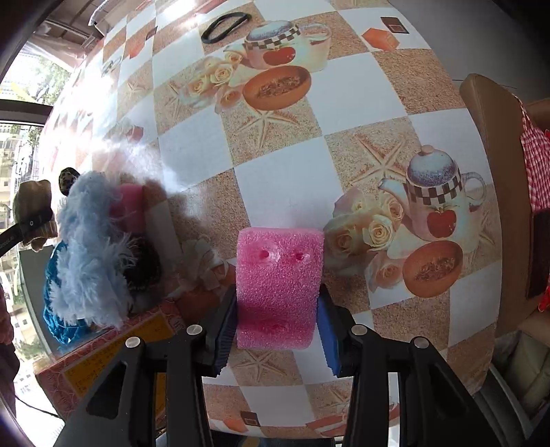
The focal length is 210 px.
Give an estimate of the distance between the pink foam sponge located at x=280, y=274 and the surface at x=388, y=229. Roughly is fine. around 79mm
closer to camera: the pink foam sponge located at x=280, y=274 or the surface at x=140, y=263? the pink foam sponge located at x=280, y=274
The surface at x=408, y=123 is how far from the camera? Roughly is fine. around 111mm
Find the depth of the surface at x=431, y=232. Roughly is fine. around 118mm
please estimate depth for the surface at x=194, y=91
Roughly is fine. around 144mm
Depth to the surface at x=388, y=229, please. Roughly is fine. around 126mm
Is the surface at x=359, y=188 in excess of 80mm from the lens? yes
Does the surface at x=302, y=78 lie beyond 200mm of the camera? no
